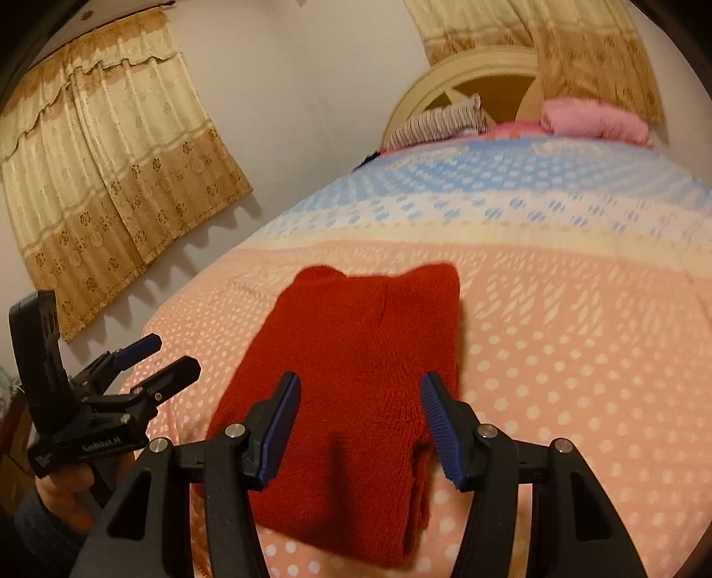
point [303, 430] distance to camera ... 157 mm.
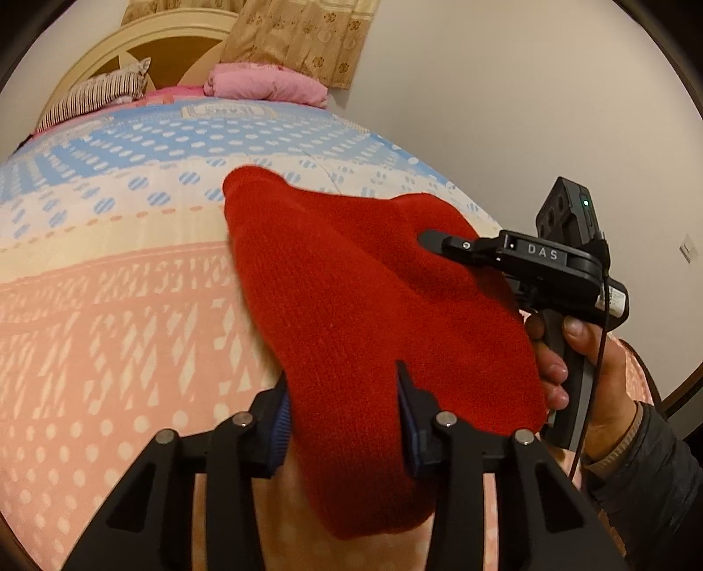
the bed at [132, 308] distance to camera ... 148 mm.
